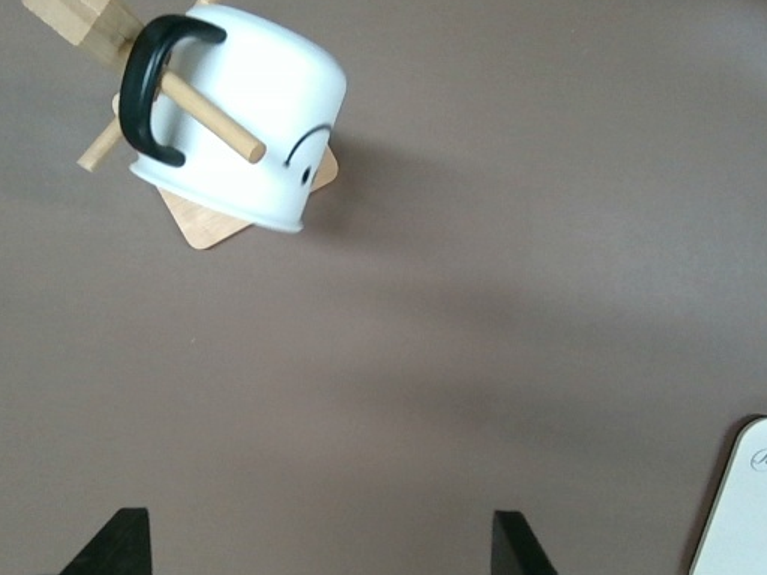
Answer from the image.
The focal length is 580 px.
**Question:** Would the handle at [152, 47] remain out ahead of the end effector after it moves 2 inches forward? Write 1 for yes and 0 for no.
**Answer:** 1

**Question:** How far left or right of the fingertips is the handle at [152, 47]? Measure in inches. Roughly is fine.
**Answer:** For the handle at [152, 47]: 3 inches left.

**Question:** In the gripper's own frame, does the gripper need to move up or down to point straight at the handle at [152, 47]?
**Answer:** Shift up.

